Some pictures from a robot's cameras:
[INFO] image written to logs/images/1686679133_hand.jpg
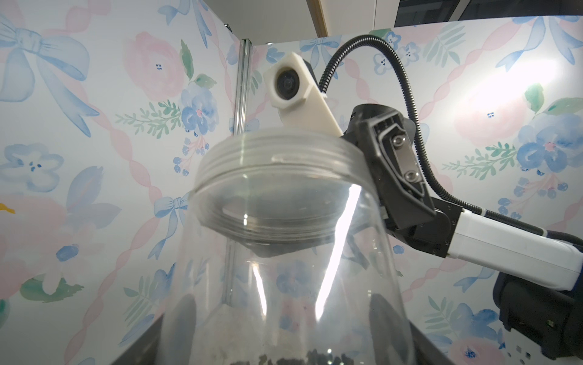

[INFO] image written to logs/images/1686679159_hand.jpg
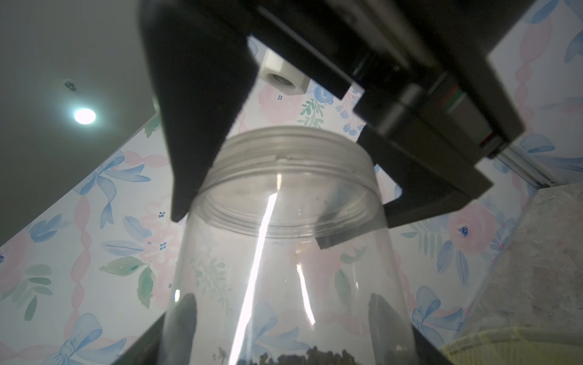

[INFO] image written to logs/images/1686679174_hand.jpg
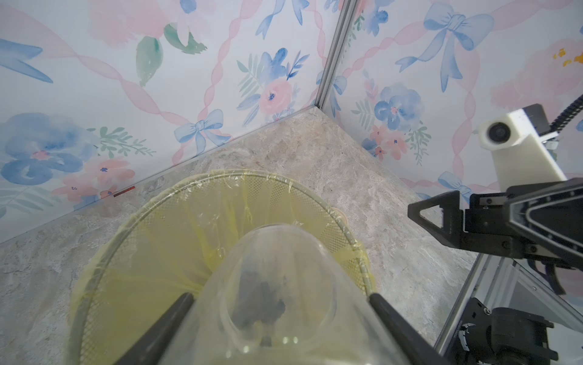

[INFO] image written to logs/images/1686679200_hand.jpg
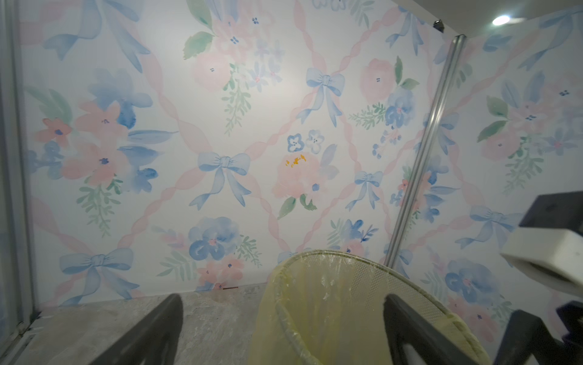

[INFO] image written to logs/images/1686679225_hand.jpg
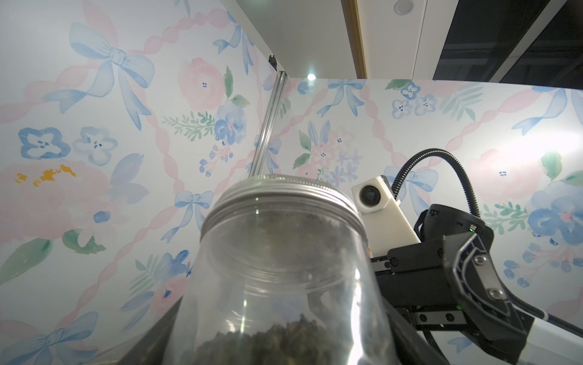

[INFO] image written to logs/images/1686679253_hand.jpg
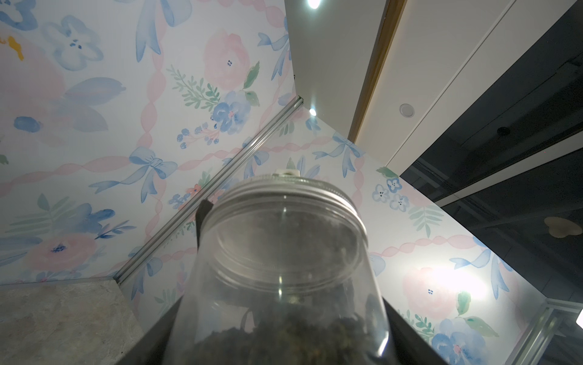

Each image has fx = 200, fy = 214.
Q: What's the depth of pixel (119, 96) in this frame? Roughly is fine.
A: about 41 cm
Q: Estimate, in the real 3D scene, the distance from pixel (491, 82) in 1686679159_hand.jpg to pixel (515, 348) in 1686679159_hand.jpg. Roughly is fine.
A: about 23 cm
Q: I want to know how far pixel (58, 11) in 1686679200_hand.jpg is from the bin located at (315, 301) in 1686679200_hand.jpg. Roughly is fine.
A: about 68 cm
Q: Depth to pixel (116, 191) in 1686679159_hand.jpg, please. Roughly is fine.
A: about 53 cm
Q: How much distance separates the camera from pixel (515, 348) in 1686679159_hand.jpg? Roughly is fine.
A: about 16 cm
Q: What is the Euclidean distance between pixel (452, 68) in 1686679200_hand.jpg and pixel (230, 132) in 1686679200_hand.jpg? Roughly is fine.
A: about 86 cm
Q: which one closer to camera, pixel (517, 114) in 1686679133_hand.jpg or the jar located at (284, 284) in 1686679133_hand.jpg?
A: the jar located at (284, 284) in 1686679133_hand.jpg
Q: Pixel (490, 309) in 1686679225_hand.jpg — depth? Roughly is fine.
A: about 13 cm
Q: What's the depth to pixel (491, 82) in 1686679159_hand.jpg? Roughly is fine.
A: about 5 cm
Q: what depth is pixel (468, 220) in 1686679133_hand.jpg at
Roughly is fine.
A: about 23 cm
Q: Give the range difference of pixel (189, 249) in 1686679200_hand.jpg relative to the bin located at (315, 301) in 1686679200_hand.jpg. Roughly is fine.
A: about 24 cm
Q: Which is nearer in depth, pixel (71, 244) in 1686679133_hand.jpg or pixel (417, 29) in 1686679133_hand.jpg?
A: pixel (71, 244) in 1686679133_hand.jpg
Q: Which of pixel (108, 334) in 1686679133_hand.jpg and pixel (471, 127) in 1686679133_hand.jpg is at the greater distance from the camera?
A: pixel (471, 127) in 1686679133_hand.jpg
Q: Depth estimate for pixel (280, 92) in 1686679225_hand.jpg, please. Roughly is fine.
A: about 86 cm
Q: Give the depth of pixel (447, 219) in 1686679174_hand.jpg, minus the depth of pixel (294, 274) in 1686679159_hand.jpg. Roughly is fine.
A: 19 cm
